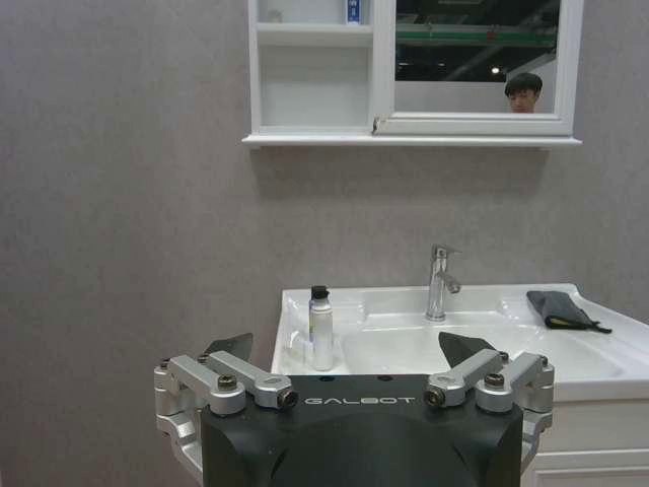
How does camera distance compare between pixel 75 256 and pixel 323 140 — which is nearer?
pixel 323 140

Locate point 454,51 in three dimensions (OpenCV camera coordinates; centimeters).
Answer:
(30.4, -46.8, 93.2)

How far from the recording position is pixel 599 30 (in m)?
1.010

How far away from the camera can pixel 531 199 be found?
1.069m

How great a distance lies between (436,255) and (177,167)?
676 millimetres

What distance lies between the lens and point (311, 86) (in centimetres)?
98.3

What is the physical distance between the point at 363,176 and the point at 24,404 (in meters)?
1.075

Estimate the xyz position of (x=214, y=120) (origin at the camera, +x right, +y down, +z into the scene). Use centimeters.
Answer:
(-27.5, -32.0, 98.2)

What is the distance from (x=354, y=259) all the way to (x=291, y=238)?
174 millimetres

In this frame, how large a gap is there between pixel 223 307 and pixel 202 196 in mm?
295

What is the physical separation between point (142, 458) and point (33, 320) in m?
0.474

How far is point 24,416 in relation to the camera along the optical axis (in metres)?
1.050

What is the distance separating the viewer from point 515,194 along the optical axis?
3.489 ft

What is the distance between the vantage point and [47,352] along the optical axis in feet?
3.362

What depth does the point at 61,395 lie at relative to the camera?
3.449ft

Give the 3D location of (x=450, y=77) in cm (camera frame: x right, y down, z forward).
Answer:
(29.9, -41.3, 95.0)

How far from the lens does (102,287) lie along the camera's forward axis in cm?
101.4

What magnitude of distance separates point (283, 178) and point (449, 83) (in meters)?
0.464

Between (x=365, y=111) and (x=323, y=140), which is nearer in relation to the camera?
(x=323, y=140)

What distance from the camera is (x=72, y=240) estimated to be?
3.246 ft
